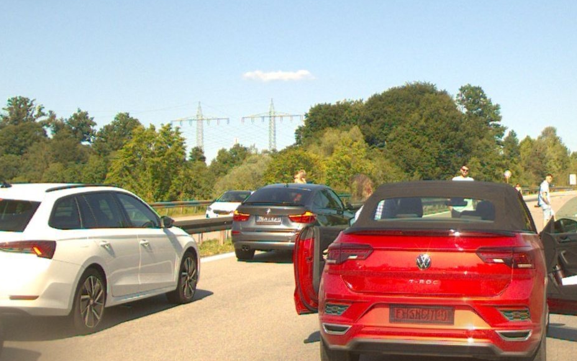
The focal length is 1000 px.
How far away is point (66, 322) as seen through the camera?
33.3 feet

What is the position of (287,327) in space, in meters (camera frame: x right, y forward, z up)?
(-0.01, 10.74, -1.49)

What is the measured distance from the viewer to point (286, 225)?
19.0 m

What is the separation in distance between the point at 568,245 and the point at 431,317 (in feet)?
8.50

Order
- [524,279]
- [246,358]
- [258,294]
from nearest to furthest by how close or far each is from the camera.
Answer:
[524,279] → [246,358] → [258,294]

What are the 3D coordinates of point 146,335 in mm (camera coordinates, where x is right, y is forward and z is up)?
(-1426, 10295, -1484)

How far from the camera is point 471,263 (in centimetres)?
722

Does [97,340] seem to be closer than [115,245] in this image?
Yes

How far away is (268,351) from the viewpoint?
9.19 m

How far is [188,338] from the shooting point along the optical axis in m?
10.1

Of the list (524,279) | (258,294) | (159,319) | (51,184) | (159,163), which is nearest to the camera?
(524,279)

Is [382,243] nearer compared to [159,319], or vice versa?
[382,243]

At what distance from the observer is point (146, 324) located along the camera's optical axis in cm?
1101

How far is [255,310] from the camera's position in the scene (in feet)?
39.8

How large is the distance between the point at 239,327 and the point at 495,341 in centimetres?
414

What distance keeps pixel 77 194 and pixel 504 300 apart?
519 cm

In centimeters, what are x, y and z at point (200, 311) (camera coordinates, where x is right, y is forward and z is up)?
(-103, 1199, -148)

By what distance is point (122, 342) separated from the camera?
9.63 m

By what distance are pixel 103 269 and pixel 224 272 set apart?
6.50 meters

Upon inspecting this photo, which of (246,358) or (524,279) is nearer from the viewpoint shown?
(524,279)

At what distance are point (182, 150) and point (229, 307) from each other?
212ft

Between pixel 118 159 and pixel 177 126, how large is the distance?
203 inches

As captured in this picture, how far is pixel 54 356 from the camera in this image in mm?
9004
